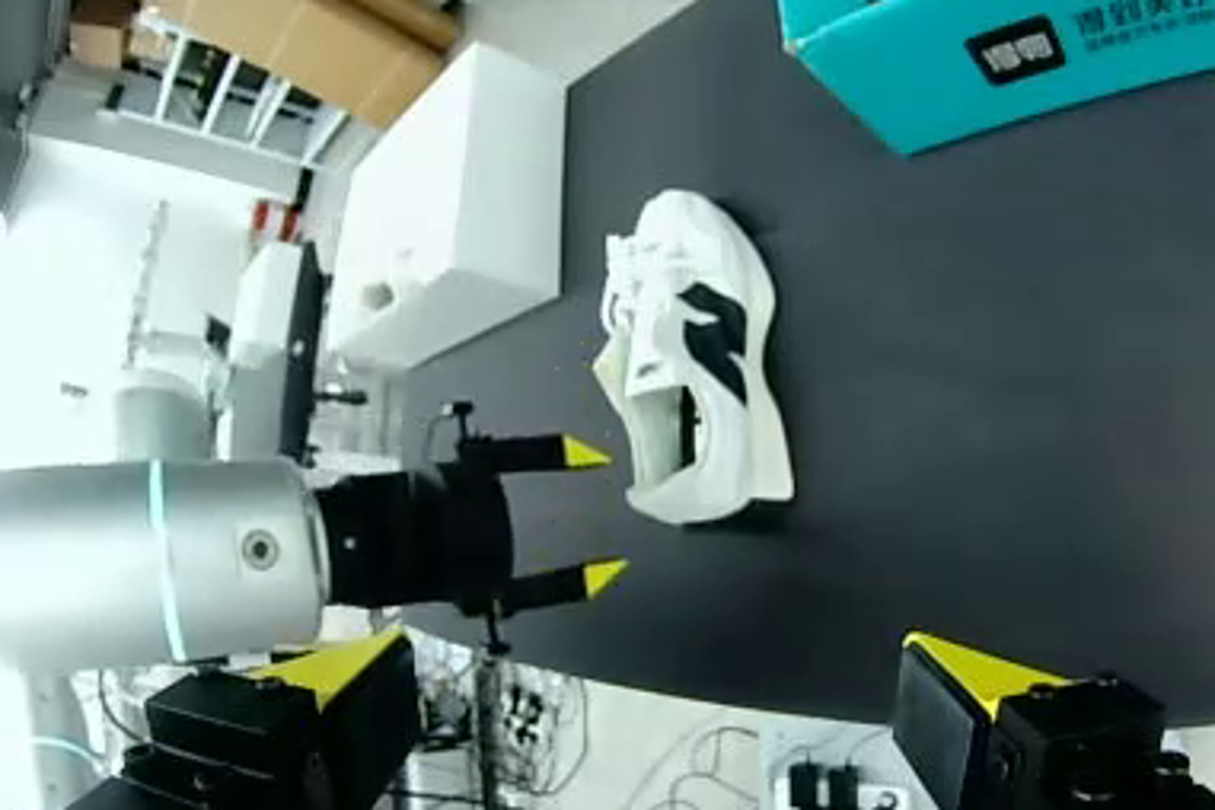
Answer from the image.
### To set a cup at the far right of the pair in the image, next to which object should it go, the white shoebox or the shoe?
the shoe

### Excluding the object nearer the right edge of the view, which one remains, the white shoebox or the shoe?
the white shoebox

